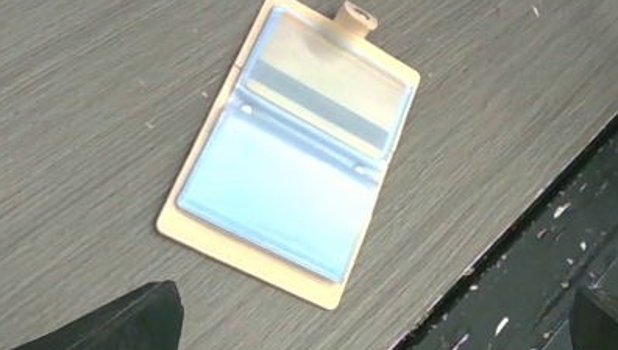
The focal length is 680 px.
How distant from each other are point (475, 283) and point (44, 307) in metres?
0.237

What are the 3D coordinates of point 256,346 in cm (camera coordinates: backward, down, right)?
(-34.6, 8.8, -2.6)

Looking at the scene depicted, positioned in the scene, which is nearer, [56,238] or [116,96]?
[56,238]

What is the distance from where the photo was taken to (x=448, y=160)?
416mm

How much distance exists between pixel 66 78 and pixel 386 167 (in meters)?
0.175

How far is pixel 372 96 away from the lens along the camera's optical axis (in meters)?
0.398

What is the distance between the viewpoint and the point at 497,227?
0.416 m

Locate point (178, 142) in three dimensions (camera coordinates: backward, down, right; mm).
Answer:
(-360, -16, -66)

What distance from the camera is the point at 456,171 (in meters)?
0.416

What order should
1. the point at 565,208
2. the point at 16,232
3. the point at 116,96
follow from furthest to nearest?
1. the point at 565,208
2. the point at 116,96
3. the point at 16,232

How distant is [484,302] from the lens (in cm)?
39.9

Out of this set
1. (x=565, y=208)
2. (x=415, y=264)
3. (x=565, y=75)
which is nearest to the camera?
(x=415, y=264)

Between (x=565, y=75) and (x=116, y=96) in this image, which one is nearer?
(x=116, y=96)

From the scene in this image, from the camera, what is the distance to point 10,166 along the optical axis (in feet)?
1.081

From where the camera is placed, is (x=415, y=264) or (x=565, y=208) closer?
(x=415, y=264)

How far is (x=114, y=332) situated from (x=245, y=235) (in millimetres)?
234

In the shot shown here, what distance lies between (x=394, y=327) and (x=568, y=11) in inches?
10.86

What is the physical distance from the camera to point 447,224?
404mm

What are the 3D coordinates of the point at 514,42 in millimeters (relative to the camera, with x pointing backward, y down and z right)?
(-459, -91, 143)

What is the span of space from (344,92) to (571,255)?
0.188 meters

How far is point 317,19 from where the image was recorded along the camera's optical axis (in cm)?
40.5

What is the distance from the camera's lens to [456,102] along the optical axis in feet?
1.406

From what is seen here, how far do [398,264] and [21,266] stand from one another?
0.636 ft
